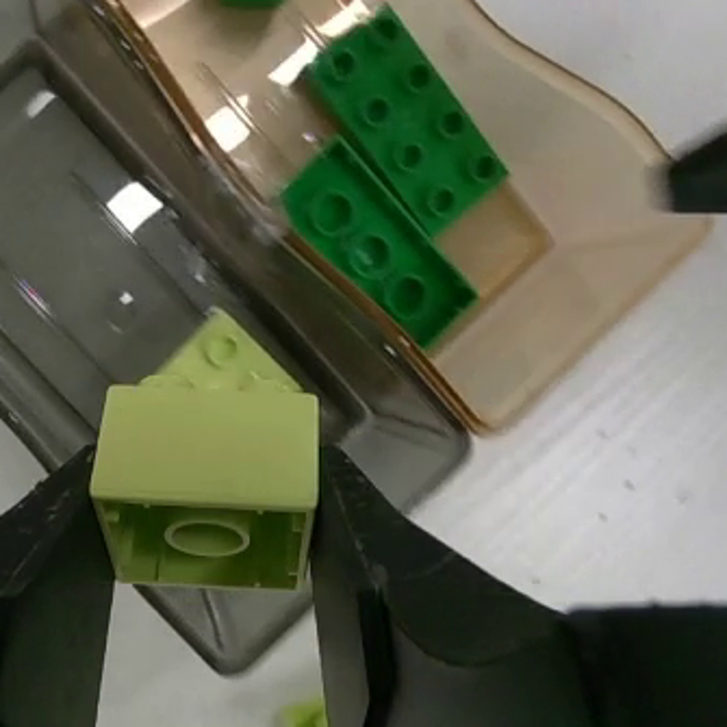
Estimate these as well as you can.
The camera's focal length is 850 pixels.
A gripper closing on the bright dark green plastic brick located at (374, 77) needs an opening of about 3.2 cm.
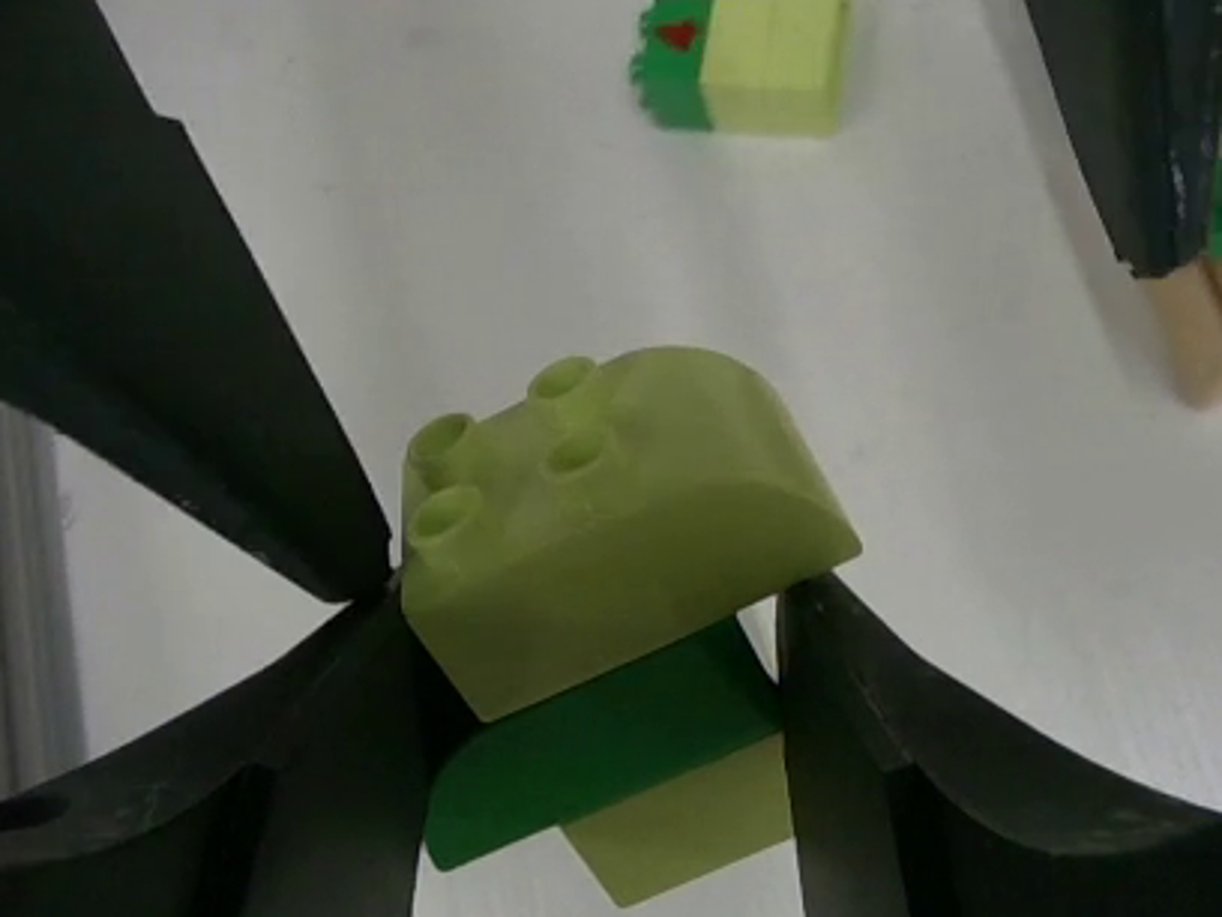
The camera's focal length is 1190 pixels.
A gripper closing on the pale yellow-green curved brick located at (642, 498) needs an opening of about 4.7 cm.
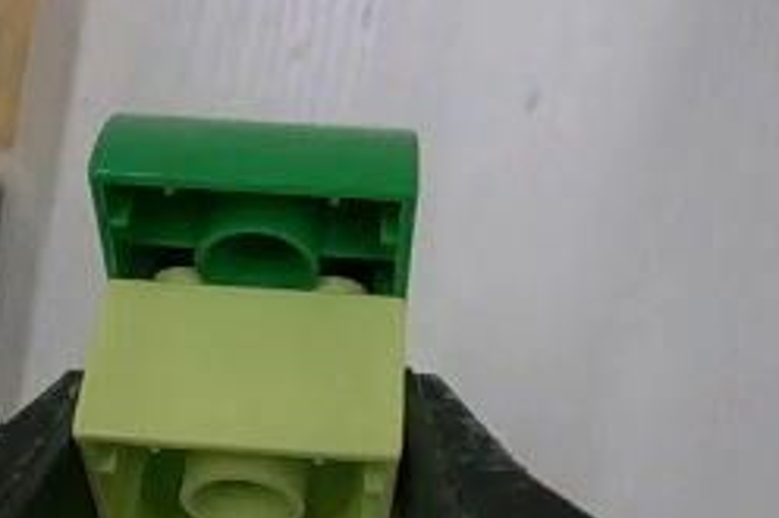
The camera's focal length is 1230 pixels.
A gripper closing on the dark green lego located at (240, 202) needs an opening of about 1.7 cm.
